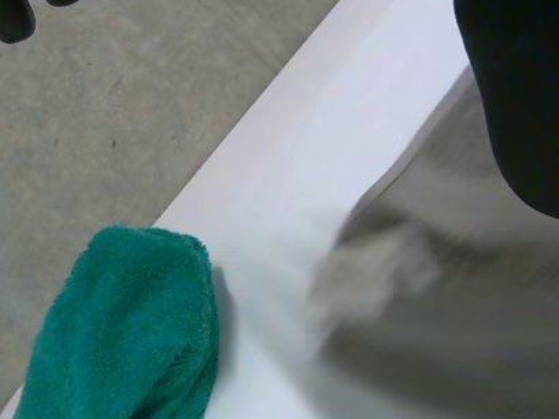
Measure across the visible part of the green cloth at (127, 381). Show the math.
Real span: about 10.8 cm
Opposite edges: (36, 339), (203, 416)
Apparent span = sqrt((203 - 36)^2 + (416 - 339)^2) = 184 px
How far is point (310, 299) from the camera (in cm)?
29.8
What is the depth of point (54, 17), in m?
0.61
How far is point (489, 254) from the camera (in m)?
0.22
